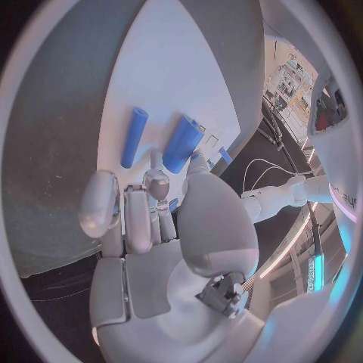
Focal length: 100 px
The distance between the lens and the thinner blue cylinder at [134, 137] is 8.2cm.
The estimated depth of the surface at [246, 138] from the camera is 50.0cm.
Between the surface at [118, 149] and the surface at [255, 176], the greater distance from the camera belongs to the surface at [255, 176].
